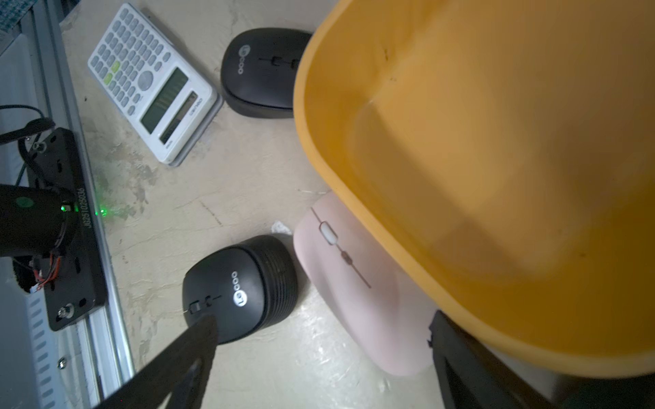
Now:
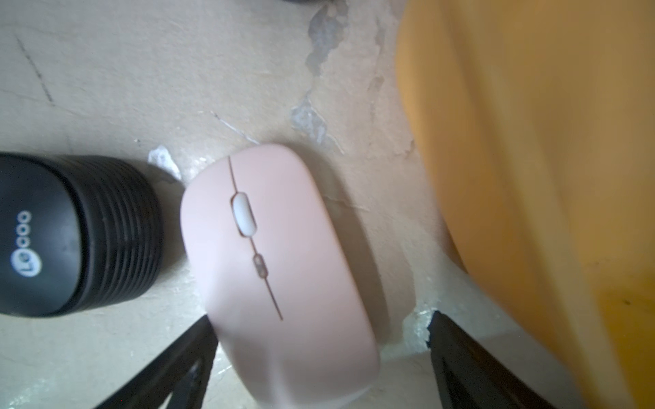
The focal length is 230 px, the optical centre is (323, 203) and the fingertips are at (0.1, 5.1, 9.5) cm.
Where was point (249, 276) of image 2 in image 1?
[342, 266]
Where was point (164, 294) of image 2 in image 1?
[304, 310]
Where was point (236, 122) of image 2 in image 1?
[310, 187]
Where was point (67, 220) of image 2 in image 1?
[252, 269]
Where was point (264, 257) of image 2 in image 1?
[347, 252]
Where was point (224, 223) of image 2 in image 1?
[319, 242]
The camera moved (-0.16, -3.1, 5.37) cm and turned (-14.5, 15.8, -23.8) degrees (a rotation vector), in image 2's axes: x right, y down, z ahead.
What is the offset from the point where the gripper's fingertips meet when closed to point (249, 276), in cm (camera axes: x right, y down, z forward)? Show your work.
Same point in image 1: (342, 266)
Lens distortion: small
With the camera's turn undone = (342, 266) rotated by (14.5, -15.8, 23.8) degrees = (265, 198)
Parallax in y = 198 - 276 = -78 px
Pixels from centre = 198 - 203 = -5 px
Depth = (focal length * move down - pixels from centre * move ahead) / parallax = (230 * (-3.1) - (-5) * 5.37) / (-78) = (-713 - (-26.85)) / (-78) = -686.15 / (-78) = 8.8 cm
Right of the camera: about -2.8 cm
Down from the camera: about 2.6 cm
From the fingertips = (right, down, depth) - fingertips = (-2.8, 2.6, 8.8) - (0.1, 5.1, 9.5) = (-2.9, -2.5, -0.7) cm
If I closed now, would that point be between the fingertips? no
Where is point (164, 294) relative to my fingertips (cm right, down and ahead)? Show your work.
Same point in image 1: (304, 310)
Lens distortion: small
With the camera's turn undone = (304, 310) rotated by (14.5, -15.8, 23.8) degrees = (211, 223)
Parallax in y = 223 - 294 = -71 px
Pixels from centre = 223 - 203 = 20 px
Depth = (focal length * move down - pixels from centre * move ahead) / parallax = (230 * (-3.1) - 20 * 5.37) / (-71) = (-713 - 107.4) / (-71) = -820.4 / (-71) = 11.6 cm
Right of the camera: about -8.1 cm
Down from the camera: about 4.3 cm
From the fingertips = (right, down, depth) - fingertips = (-8.1, 4.3, 11.6) - (0.1, 5.1, 9.5) = (-8.2, -0.8, 2.1) cm
If I closed now, would that point be between the fingertips? no
